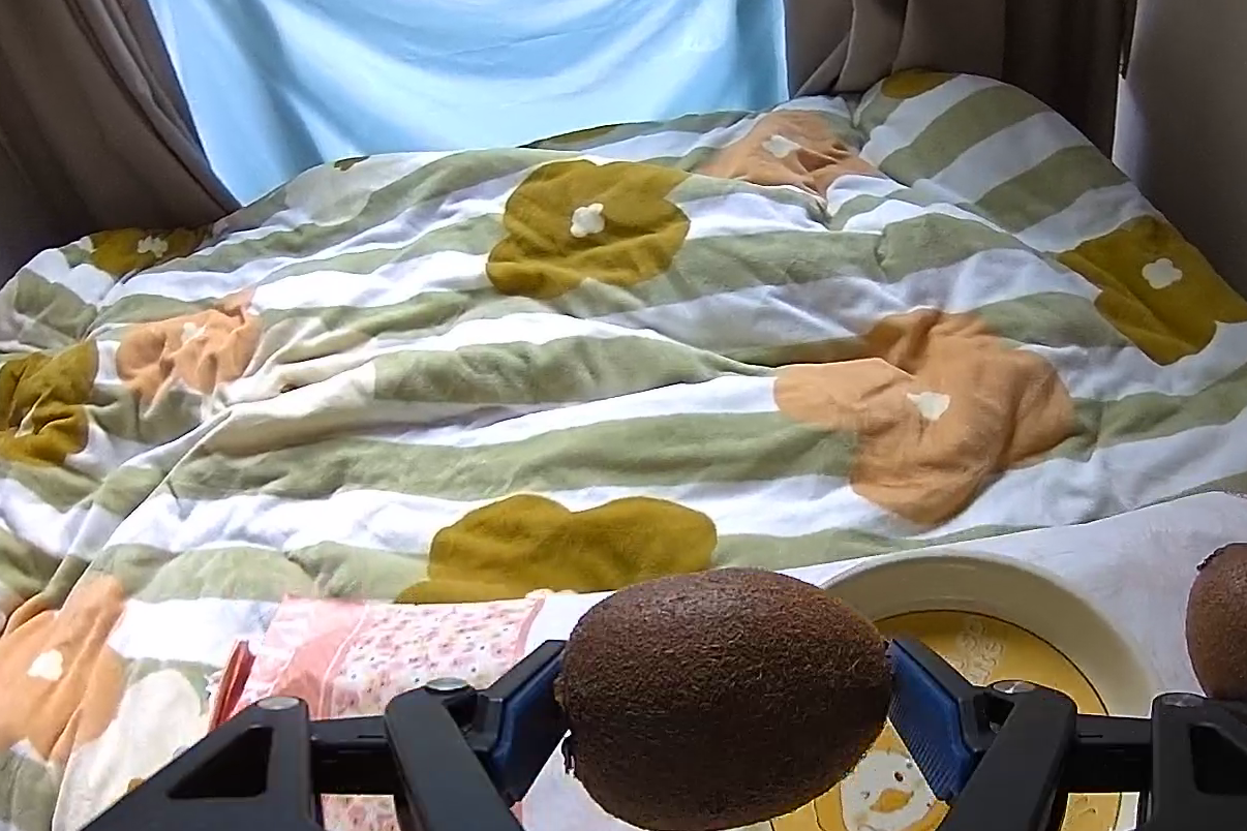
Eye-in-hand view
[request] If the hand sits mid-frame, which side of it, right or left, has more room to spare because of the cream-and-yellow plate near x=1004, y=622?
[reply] left
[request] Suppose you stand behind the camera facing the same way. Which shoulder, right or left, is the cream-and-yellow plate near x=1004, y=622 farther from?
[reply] left
